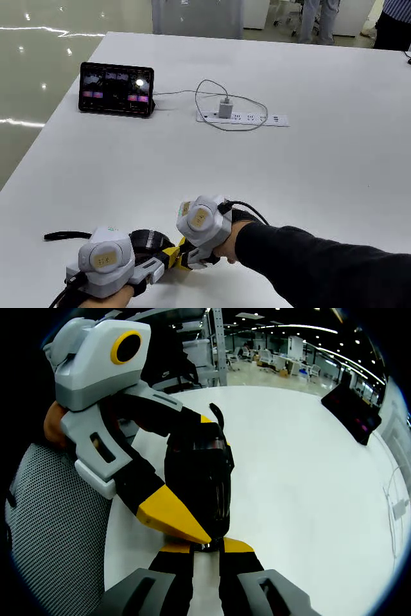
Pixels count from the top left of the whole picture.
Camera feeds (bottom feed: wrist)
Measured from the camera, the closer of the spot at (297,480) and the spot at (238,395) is the spot at (297,480).
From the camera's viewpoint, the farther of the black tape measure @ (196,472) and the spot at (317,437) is the spot at (317,437).
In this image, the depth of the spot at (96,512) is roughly 15.2 cm.
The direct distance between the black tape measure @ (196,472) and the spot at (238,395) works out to 33.0 cm.
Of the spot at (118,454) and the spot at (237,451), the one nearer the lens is the spot at (118,454).
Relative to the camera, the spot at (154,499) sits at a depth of 7.1 cm.
